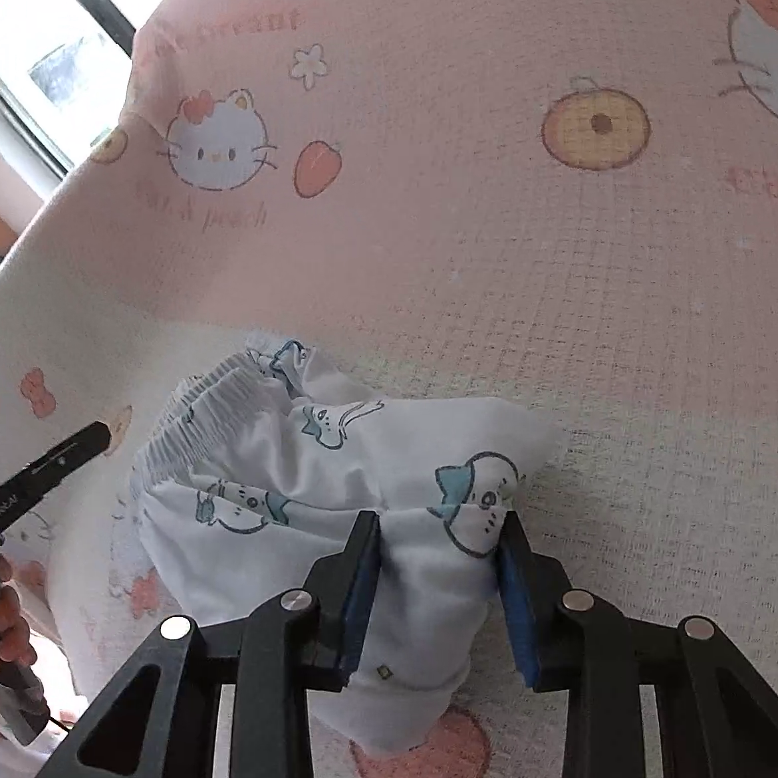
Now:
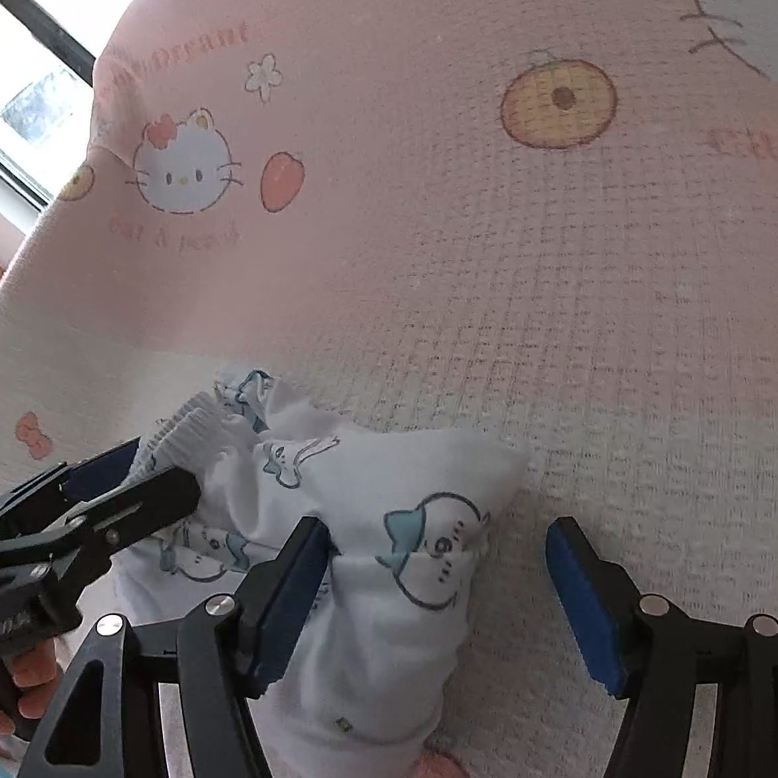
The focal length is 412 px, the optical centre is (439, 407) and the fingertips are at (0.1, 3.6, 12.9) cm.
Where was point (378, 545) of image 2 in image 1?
[427, 498]
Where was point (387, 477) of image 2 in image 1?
[435, 437]
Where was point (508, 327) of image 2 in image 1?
[539, 323]
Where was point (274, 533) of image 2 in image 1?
[315, 491]
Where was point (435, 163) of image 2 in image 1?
[476, 169]
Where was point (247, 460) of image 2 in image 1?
[283, 423]
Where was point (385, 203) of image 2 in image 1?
[424, 200]
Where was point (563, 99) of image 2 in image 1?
[601, 125]
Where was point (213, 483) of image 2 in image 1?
[253, 440]
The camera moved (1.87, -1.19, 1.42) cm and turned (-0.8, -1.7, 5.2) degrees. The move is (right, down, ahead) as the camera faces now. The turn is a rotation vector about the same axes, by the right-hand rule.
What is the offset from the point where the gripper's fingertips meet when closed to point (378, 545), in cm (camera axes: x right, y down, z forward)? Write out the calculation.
Match in image 1: (427, 498)
Lens distortion: small
Without the rotation = (427, 498) rotated by (0.8, 1.7, -5.2) degrees = (447, 492)
Shift in x = 447 - 378 = 69 px
Pixels from centre = 447 - 439 = 8 px
Depth = (focal length * move right - pixels from centre * move ahead) / shift = (412 * 1.87 - 8 * 1.42) / 69 = (770.44 - 11.36) / 69 = 759.08 / 69 = 11.0 cm
Right of the camera: about -1.7 cm
Down from the camera: about 3.9 cm
Offset = (right, down, depth) - fingertips = (-1.7, 3.9, 11.0) - (0.1, 3.6, 12.9) = (-1.8, 0.3, -1.9) cm
Is that point where the fingertips would close? yes
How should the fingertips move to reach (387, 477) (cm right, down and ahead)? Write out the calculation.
Match in image 1: (435, 437)
Lens distortion: small
Without the rotation = (435, 437) rotated by (0.8, 1.7, -5.2) degrees = (450, 431)
Shift in x = 450 - 387 = 63 px
Pixels from centre = 450 - 439 = 11 px
Depth = (focal length * move right - pixels from centre * move ahead) / shift = (412 * 1.87 - 11 * 1.42) / 63 = (770.44 - 15.62) / 63 = 754.82 / 63 = 12.0 cm
Right of the camera = (x - centre x) * depth / focal length = (387 - 439) * 12.0 / 412 = -1.5 cm
Down from the camera = (y - centre y) * depth / focal length = (477 - 407) * 12.0 / 412 = 2.0 cm
Offset = (right, down, depth) - fingertips = (-1.5, 2.0, 12.0) - (0.1, 3.6, 12.9) = (-1.6, -1.6, -0.9) cm
Is that point where the fingertips would close? maybe
